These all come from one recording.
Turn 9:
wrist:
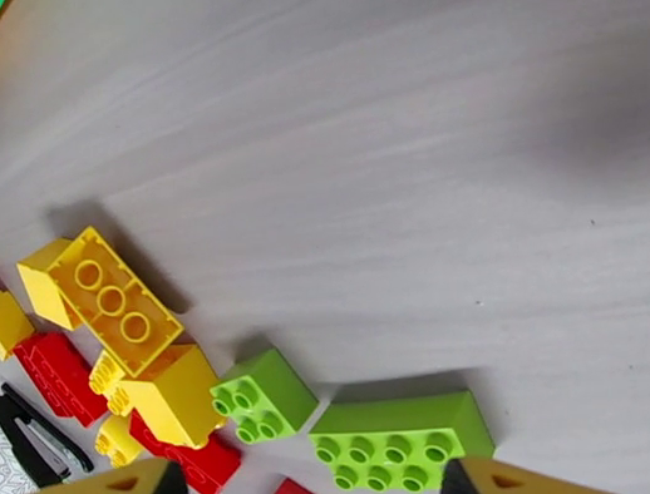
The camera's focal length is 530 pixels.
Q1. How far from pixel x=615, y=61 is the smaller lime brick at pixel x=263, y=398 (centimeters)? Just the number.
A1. 16.5

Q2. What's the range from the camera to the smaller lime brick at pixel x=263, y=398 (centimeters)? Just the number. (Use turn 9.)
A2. 19.7

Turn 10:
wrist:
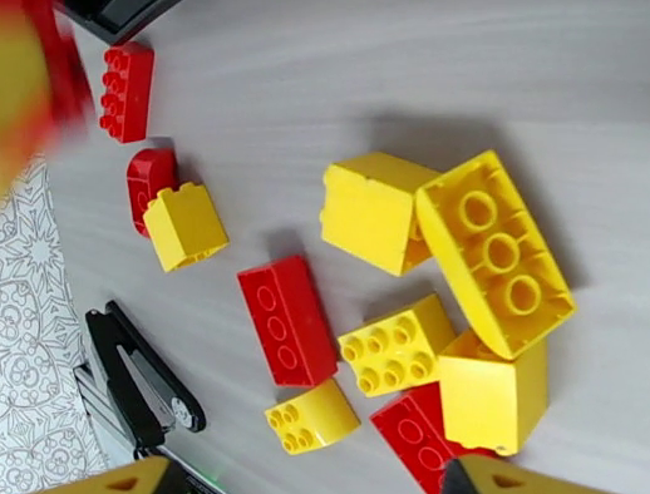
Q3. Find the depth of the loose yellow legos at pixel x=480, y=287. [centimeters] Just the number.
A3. 17.5

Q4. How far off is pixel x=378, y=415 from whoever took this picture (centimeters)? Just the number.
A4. 22.9

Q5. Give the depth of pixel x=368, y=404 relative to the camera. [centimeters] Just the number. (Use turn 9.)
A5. 19.5

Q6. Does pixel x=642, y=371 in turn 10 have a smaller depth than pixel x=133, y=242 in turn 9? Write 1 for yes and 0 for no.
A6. 1

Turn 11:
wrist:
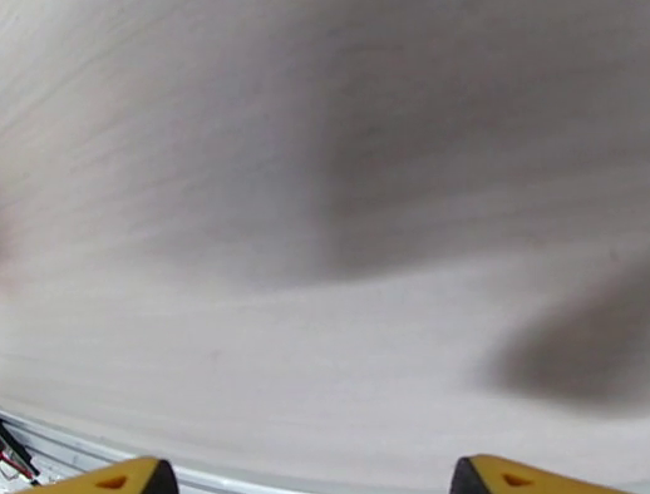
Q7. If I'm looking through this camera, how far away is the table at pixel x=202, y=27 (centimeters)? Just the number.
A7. 8.0

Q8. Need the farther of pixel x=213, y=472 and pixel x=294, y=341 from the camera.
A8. pixel x=213, y=472

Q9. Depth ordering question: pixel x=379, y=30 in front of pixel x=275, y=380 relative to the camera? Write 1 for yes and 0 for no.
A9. 1

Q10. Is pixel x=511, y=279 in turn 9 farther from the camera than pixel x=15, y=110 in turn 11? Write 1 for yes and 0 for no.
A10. 1

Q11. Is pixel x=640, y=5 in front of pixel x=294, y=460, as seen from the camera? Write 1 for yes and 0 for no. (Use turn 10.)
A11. 1

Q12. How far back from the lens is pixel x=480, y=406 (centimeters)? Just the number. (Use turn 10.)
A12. 17.9

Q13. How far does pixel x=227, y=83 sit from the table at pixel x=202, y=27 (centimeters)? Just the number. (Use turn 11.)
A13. 1.1

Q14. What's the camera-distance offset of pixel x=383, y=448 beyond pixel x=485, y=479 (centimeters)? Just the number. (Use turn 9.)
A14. 9.8

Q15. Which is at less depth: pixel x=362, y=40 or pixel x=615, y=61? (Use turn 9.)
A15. pixel x=615, y=61

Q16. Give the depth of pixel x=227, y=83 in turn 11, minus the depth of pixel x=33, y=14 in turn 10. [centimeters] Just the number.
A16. 2.3

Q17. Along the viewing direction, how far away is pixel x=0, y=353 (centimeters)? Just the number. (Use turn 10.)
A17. 57.5

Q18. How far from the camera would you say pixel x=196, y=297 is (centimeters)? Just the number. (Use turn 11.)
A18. 12.3

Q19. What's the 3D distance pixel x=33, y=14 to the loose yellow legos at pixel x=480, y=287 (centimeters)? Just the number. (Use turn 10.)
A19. 15.6

